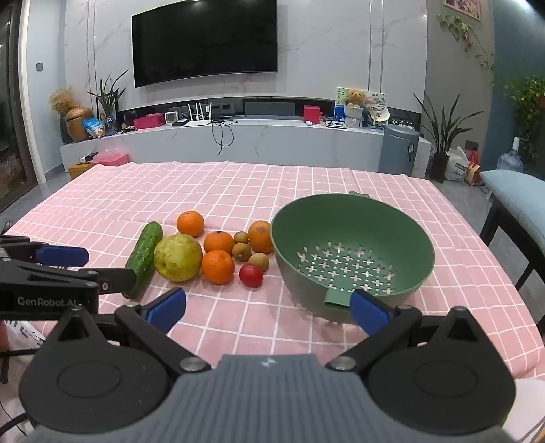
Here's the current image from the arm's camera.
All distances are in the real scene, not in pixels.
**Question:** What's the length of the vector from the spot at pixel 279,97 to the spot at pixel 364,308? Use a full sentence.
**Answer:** The actual distance between the spot at pixel 279,97 and the spot at pixel 364,308 is close to 194.4 cm.

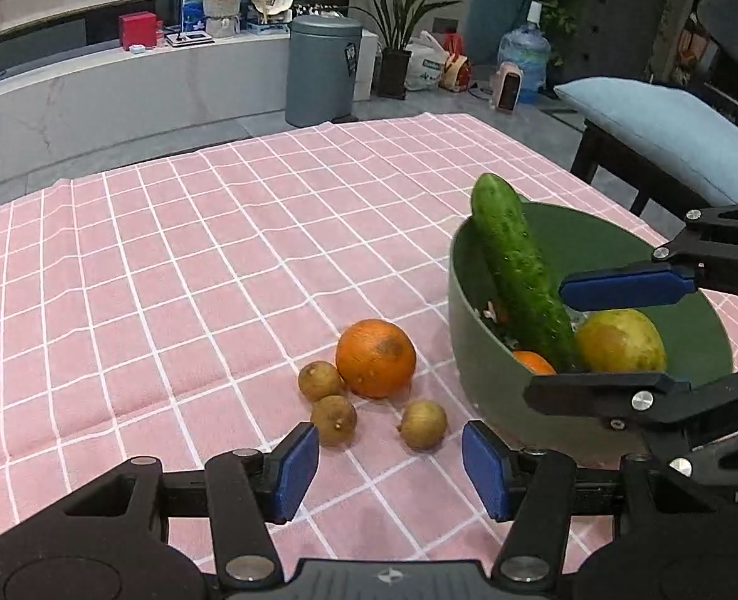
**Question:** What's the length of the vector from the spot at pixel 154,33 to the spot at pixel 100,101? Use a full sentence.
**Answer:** The actual distance between the spot at pixel 154,33 and the spot at pixel 100,101 is close to 31.0 cm.

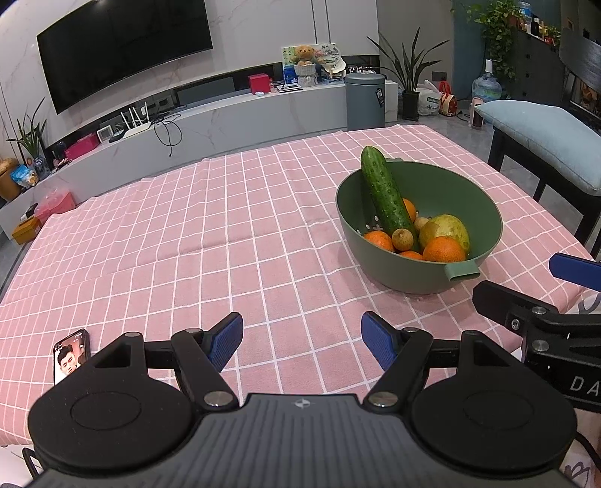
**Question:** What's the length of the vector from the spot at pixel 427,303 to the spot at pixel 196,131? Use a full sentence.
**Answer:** The actual distance between the spot at pixel 427,303 and the spot at pixel 196,131 is close to 164.9 cm.

